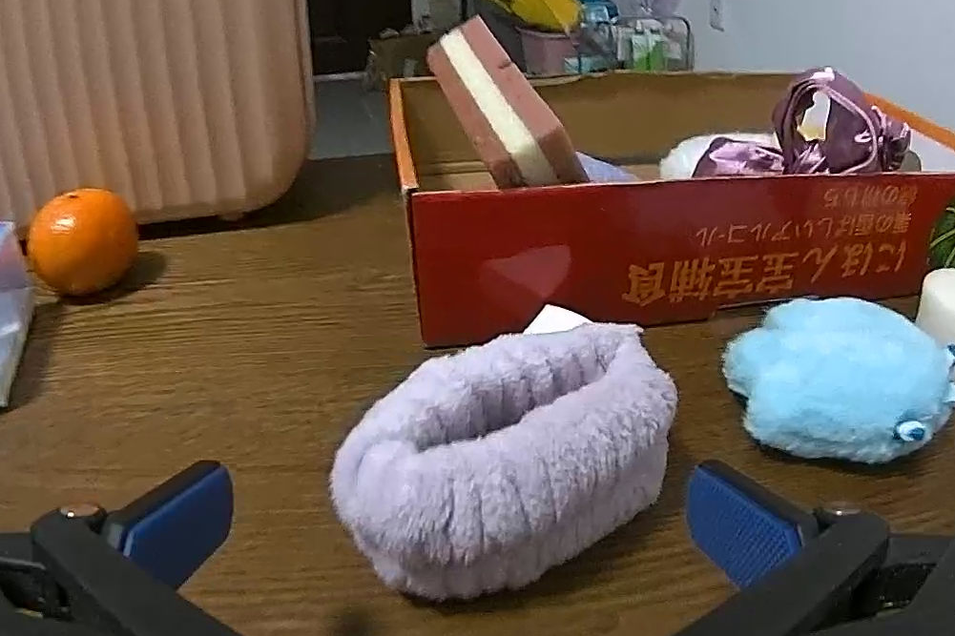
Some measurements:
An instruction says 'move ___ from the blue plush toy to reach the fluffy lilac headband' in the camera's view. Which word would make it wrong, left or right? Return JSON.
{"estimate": "right"}
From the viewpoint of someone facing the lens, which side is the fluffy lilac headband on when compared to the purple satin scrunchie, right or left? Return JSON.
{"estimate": "right"}
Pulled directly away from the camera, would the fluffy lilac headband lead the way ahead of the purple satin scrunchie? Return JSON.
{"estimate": "no"}
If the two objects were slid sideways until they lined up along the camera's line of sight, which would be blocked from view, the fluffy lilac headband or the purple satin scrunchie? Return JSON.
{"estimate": "the purple satin scrunchie"}
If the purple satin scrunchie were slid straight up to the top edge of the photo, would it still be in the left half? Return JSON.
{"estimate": "no"}
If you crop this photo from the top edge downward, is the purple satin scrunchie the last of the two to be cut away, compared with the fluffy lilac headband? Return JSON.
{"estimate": "no"}
